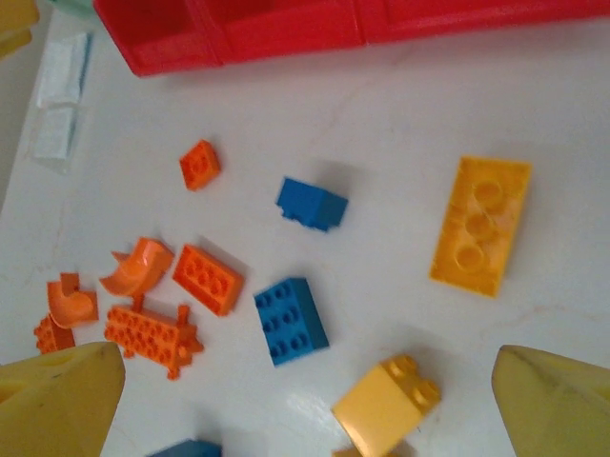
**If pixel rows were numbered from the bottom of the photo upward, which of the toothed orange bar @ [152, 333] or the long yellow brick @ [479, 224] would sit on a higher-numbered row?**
The long yellow brick

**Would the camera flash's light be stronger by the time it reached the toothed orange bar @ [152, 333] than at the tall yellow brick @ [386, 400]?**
No

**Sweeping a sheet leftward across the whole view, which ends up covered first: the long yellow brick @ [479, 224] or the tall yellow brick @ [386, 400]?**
The long yellow brick

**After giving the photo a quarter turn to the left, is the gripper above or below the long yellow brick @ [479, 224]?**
Below

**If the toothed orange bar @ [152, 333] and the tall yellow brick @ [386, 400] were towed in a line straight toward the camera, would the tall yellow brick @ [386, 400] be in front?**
Yes

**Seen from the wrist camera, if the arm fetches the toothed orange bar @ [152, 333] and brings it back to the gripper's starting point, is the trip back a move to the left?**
No

